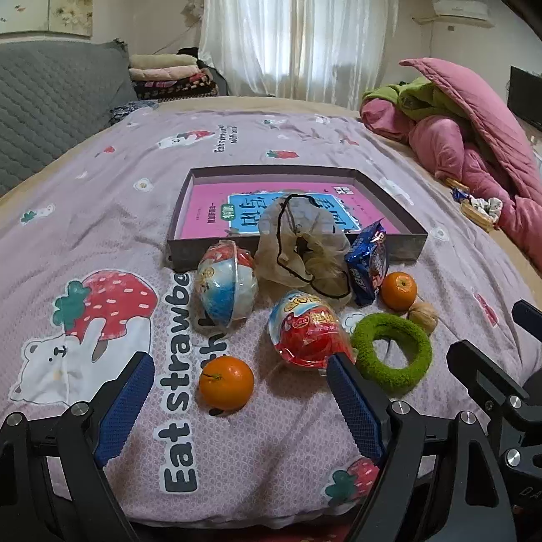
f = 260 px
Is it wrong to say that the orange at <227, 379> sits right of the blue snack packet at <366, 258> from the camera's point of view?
yes
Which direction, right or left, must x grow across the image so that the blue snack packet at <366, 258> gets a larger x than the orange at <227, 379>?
right
